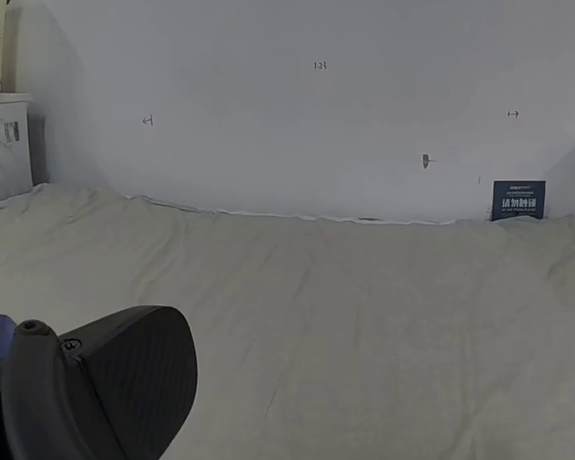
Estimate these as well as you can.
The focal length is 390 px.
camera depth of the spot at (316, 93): 113.4 cm
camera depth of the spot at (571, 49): 85.1 cm
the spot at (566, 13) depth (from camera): 81.5 cm
